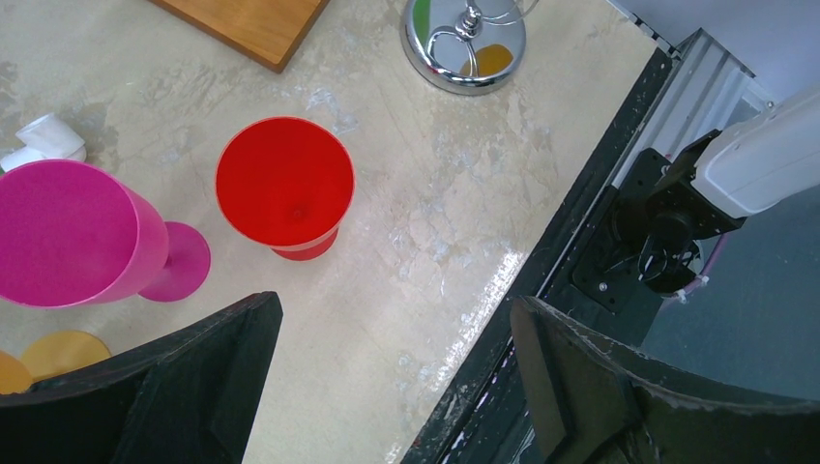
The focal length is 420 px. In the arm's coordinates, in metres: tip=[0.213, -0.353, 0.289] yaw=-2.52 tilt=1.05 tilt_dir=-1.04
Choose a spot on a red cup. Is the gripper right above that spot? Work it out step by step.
Red cup: pixel (285, 181)
Spot straight below the gripper: (358, 315)
Gap right in the image ≈ -0.065 m
Gap up in the image ≈ 0.102 m
Image right, in the arm's axes = (cos(yaw), sin(yaw)) = (cos(-2.52), sin(-2.52)) = (-0.813, -0.582)
Image up, in the arm's axes = (-sin(yaw), cos(yaw)) = (0.582, -0.813)
Move = gap right * image right + gap up * image up = -0.065 * (-0.813, -0.582) + 0.102 * (0.582, -0.813) = (0.112, -0.045) m
Goal = tip + move = (0.213, -0.353) + (0.112, -0.045) = (0.325, -0.398) m
Distance to move = sqrt(0.112^2 + (-0.045)^2) = 0.121 m
Lined up (within 0.02 m)? 0.121 >= 0.02, so no
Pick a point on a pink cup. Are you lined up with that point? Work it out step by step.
Pink cup: pixel (92, 250)
Spot straight below the gripper: (358, 315)
Gap right in the image ≈ -0.198 m
Gap up in the image ≈ 0.042 m
Image right, in the arm's axes = (cos(yaw), sin(yaw)) = (cos(-2.52), sin(-2.52)) = (-0.813, -0.582)
Image up, in the arm's axes = (-sin(yaw), cos(yaw)) = (0.582, -0.813)
Move = gap right * image right + gap up * image up = -0.198 * (-0.813, -0.582) + 0.042 * (0.582, -0.813) = (0.185, 0.081) m
Goal = tip + move = (0.213, -0.353) + (0.185, 0.081) = (0.398, -0.272) m
Distance to move = sqrt(0.185^2 + 0.081^2) = 0.202 m
Lined up (within 0.02 m)? 0.202 >= 0.02, so no
